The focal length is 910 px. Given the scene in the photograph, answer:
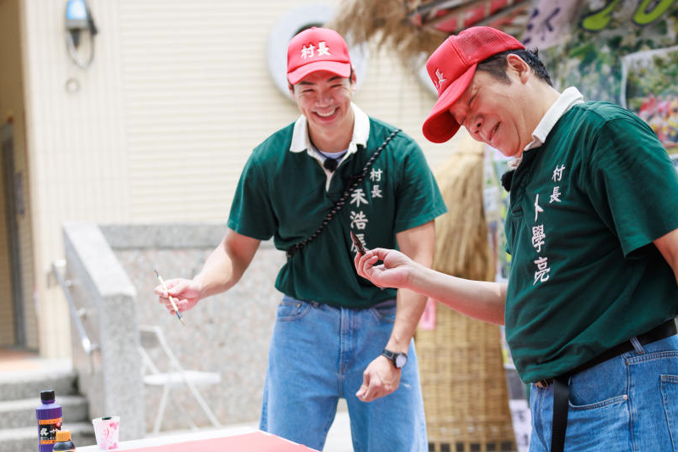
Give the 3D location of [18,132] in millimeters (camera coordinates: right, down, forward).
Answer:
(-4242, -1234, 12204)

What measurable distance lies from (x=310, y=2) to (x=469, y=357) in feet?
20.5

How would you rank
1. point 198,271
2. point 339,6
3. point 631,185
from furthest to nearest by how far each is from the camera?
point 198,271
point 339,6
point 631,185

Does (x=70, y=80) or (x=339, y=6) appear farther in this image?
(x=70, y=80)

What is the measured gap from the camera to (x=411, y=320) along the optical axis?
3233mm

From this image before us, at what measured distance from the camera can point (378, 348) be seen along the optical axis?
334cm

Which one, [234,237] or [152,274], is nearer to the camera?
[234,237]

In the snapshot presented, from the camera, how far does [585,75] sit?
5.23 metres

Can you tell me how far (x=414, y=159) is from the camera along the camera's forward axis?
135 inches

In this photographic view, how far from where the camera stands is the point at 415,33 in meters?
6.23

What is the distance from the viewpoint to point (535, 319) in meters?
2.29

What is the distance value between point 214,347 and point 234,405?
24.5 inches

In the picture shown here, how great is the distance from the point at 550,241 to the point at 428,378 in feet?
16.2

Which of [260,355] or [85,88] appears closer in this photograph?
[260,355]

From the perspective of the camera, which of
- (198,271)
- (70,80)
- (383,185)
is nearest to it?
(383,185)

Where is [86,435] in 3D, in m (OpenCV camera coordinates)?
(-2.10, 1.74, 7.61)

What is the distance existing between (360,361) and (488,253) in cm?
366

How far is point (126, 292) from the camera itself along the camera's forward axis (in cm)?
728

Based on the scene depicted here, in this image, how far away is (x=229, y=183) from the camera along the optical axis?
11403 mm

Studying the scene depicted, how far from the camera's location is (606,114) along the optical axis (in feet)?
7.17

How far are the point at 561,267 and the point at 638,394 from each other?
14.1 inches

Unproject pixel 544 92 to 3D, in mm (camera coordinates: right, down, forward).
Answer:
(541, -351, 2396)

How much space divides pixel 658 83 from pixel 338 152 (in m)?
2.28
